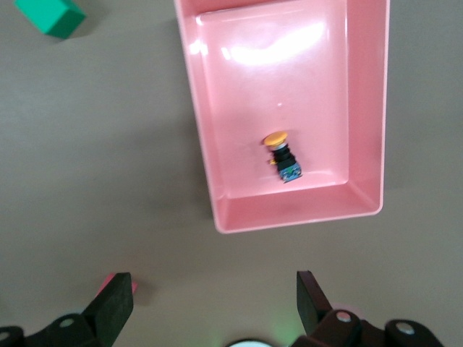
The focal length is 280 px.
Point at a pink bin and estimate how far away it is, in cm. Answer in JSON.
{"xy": [289, 217], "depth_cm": 42.6}
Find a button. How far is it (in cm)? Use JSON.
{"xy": [282, 155], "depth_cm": 44.8}
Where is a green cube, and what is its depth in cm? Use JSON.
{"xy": [51, 14], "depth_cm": 36.1}
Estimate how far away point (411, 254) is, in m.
0.543
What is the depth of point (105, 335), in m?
0.118
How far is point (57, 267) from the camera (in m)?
0.555
